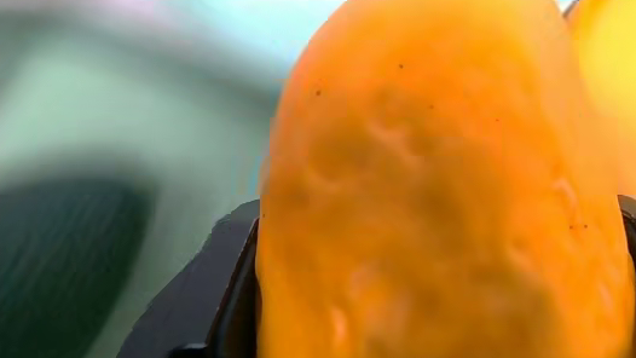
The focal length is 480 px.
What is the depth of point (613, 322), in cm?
6.3
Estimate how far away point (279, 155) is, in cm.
6.9
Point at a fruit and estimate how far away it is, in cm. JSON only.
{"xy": [445, 212], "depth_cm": 5.8}
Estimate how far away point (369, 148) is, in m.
0.062
